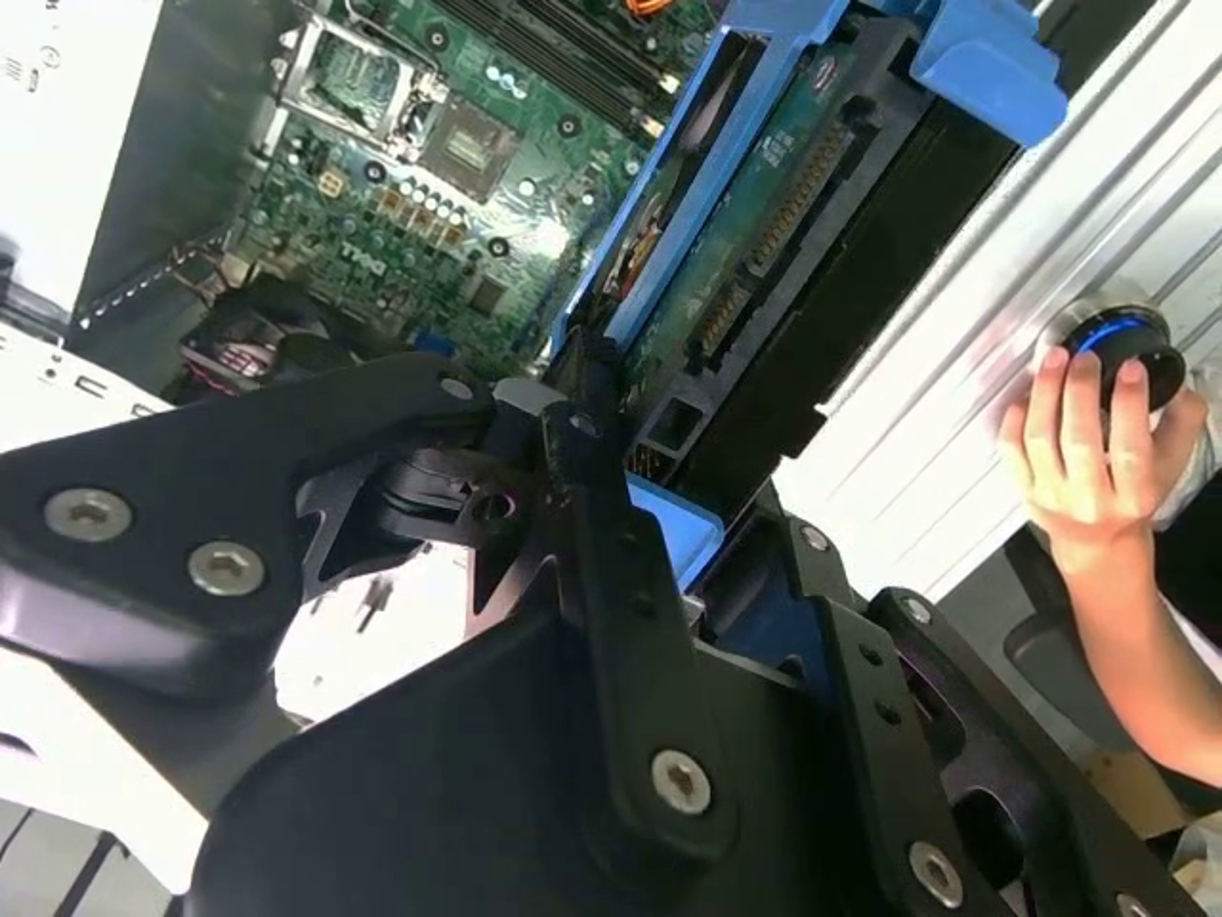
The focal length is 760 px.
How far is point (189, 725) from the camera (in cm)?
6.4
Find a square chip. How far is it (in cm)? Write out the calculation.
Pixel: (468, 151)
Opposite edges: (433, 128), (505, 171)
Apparent size = sqrt((505 - 433)^2 + (171 - 128)^2) = 84 px
Actual size ≈ 4.2 cm
Distance = focal length * actual size / apparent size = 760 * 4.2 / 84 = 38.0 cm
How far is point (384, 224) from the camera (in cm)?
41.2
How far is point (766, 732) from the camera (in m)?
0.082
